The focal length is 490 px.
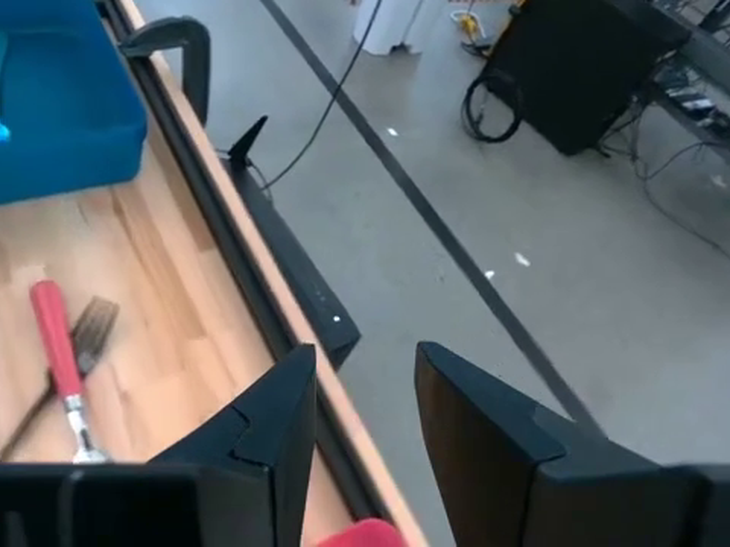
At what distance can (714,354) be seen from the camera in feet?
5.904

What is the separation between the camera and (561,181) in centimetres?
213.8

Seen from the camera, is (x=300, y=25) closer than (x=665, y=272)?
No

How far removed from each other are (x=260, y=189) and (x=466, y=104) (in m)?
1.463

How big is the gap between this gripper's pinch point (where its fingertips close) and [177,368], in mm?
281

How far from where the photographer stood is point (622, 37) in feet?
6.217

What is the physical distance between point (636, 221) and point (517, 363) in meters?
1.025

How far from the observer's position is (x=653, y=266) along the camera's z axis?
198.5cm

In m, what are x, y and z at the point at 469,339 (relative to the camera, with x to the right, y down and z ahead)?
(0.309, 0.199, 1.512)

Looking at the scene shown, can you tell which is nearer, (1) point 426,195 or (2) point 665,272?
(1) point 426,195

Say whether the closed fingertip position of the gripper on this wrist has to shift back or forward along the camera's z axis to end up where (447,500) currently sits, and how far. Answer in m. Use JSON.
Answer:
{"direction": "back", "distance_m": 0.020}

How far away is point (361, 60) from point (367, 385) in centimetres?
156.5

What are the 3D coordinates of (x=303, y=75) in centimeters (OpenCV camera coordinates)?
(-26.1, -82.9, 204.8)

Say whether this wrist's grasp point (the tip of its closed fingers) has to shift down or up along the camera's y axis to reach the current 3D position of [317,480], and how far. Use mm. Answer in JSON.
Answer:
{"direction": "down", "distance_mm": 124}

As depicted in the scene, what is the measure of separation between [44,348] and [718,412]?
1927 mm

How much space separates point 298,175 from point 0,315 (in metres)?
1.412

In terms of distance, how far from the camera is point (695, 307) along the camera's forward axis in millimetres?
1922

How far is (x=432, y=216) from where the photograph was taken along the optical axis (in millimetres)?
1776

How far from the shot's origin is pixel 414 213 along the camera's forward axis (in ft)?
5.755

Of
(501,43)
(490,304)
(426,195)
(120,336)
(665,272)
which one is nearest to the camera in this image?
(120,336)

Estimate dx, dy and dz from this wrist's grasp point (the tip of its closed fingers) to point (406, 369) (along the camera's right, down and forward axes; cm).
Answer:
(11.1, 24.9, 127.2)

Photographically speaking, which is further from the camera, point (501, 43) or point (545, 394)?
point (501, 43)

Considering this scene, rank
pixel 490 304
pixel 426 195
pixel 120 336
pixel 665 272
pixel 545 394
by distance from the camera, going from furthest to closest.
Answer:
pixel 665 272 → pixel 426 195 → pixel 490 304 → pixel 545 394 → pixel 120 336

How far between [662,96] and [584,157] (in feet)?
1.194

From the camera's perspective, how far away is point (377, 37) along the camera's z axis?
7.321 ft

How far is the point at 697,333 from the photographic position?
184.1 centimetres

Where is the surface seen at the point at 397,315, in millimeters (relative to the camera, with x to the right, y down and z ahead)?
(93, 124, 1478)
